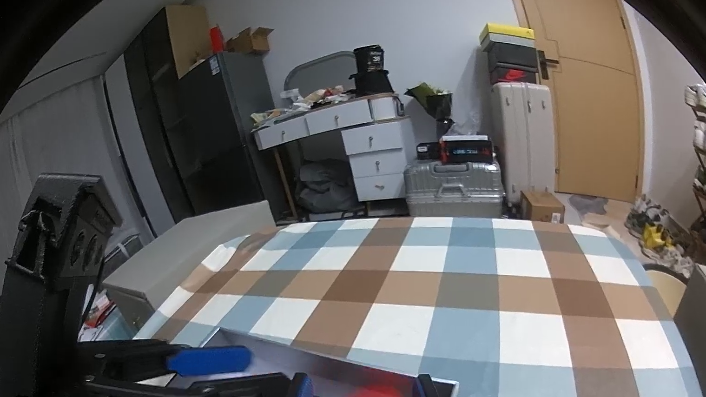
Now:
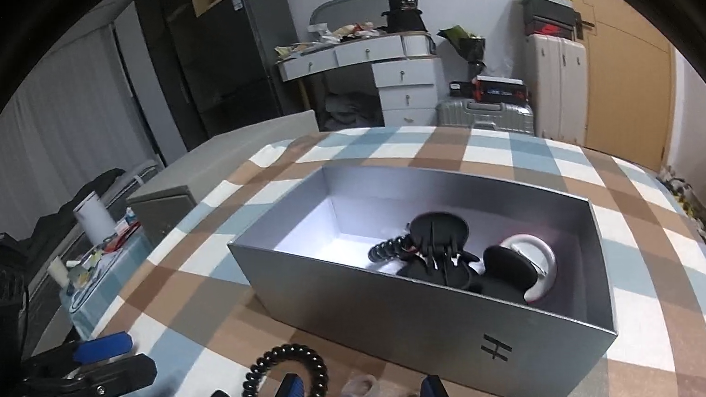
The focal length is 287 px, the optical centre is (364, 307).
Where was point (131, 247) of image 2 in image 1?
[110, 326]
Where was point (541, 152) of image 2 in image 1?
[483, 242]
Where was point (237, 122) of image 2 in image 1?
[217, 190]
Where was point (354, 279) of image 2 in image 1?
out of view
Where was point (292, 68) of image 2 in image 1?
[266, 136]
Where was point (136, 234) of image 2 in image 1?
[115, 313]
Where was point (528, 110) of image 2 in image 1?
[495, 166]
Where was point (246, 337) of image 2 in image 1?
out of view
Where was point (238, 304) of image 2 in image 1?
out of view
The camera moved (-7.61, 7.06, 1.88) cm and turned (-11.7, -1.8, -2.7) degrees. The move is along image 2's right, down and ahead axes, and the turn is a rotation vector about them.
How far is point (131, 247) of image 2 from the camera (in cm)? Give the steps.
Match in image 1: (110, 326)
Lens distortion: too large to triangulate
Depth: about 62.2 cm
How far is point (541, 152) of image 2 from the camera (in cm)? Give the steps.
Match in image 1: (483, 242)
Lens distortion: too large to triangulate
Depth: about 30.8 cm
